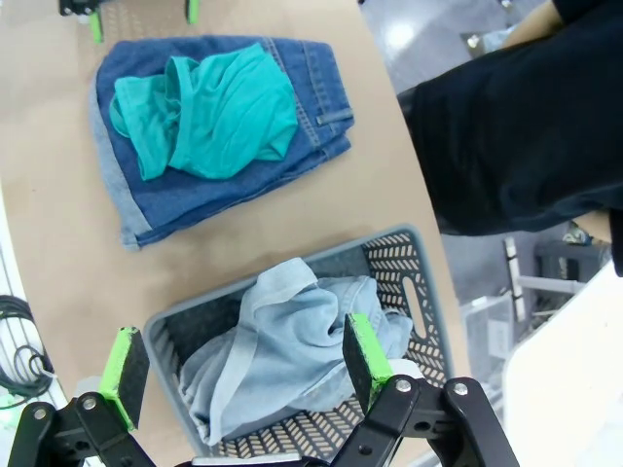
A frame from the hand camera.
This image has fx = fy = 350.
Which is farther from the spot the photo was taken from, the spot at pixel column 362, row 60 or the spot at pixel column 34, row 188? the spot at pixel column 362, row 60
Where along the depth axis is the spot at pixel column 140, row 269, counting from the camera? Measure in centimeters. 40.3 cm
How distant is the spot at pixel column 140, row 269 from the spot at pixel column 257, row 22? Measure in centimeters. 38.8 cm
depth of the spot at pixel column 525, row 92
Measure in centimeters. 39.2 cm
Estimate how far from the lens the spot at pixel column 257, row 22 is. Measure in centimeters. 44.9 cm
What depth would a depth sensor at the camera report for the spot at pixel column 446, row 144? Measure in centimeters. 56.6 cm
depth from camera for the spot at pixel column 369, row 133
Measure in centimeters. 49.9 cm
